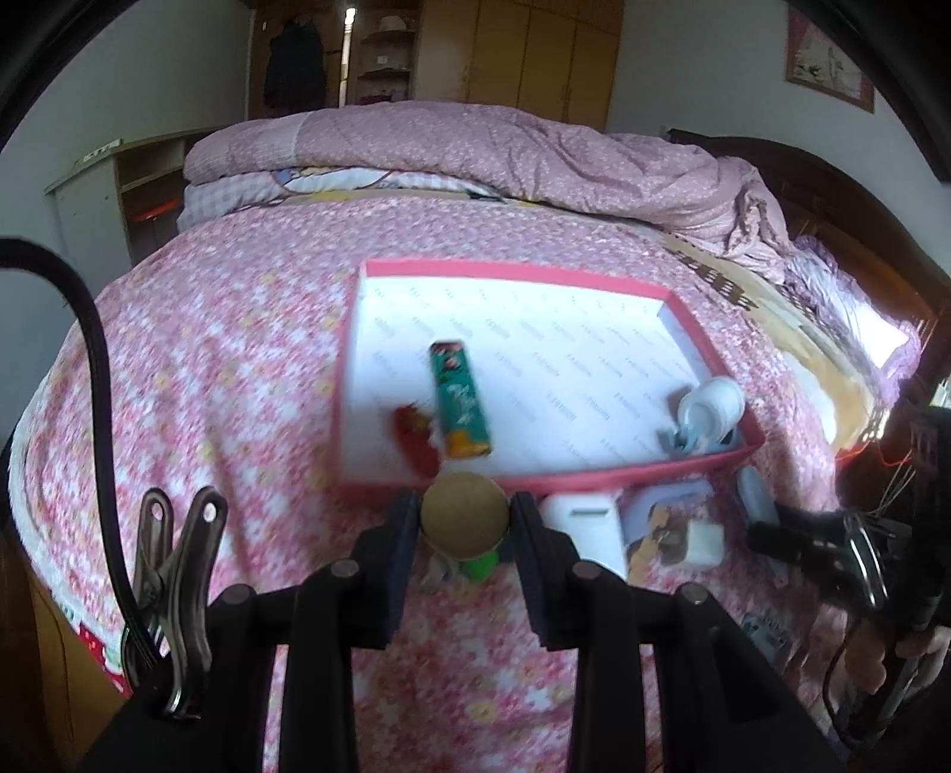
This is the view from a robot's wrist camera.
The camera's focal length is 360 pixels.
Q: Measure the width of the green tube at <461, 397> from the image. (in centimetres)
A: 2.4 centimetres.
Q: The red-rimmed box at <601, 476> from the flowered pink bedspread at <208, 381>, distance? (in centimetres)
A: 22.7 centimetres.
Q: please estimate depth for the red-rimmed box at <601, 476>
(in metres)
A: 0.167 metres.
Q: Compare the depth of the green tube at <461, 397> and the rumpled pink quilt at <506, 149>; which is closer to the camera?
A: The green tube.
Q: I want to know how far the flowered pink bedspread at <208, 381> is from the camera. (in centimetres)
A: 18.2 centimetres.
